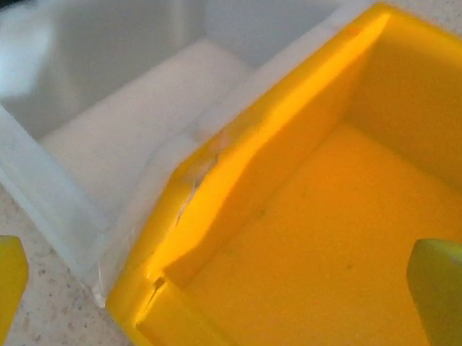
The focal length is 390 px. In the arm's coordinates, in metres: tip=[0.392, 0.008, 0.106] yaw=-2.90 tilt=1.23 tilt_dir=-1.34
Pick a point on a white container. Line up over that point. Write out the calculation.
White container: pixel (107, 74)
Spot straight below the gripper: (209, 322)
Offset right in the image ≈ -0.067 m
Offset up in the image ≈ 0.146 m
Image right, in the arm's axes = (cos(yaw), sin(yaw)) = (cos(-2.90), sin(-2.90)) = (-0.971, -0.239)
Image up, in the arm's axes = (-sin(yaw), cos(yaw)) = (0.239, -0.971)
Move = offset right × image right + offset up × image up = -0.067 × (-0.971, -0.239) + 0.146 × (0.239, -0.971) = (0.100, -0.126) m
Target = tip + move = (0.392, 0.008) + (0.100, -0.126) = (0.492, -0.118) m
Distance to move = √(0.100² + (-0.126)²) = 0.161 m
Already lined up (within 0.02 m)? 0.161 ≥ 0.02, so no
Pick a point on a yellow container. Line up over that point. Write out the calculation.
Yellow container: pixel (387, 144)
Spot straight below the gripper: (209, 322)
Offset right in the image ≈ 0.102 m
Offset up in the image ≈ 0.105 m
Image right, in the arm's axes = (cos(yaw), sin(yaw)) = (cos(-2.90), sin(-2.90)) = (-0.971, -0.239)
Image up, in the arm's axes = (-sin(yaw), cos(yaw)) = (0.239, -0.971)
Move = offset right × image right + offset up × image up = 0.102 × (-0.971, -0.239) + 0.105 × (0.239, -0.971) = (-0.074, -0.126) m
Target = tip + move = (0.392, 0.008) + (-0.074, -0.126) = (0.318, -0.118) m
Distance to move = √((-0.074)² + (-0.126)²) = 0.146 m
Already lined up (within 0.02 m)? 0.146 ≥ 0.02, so no
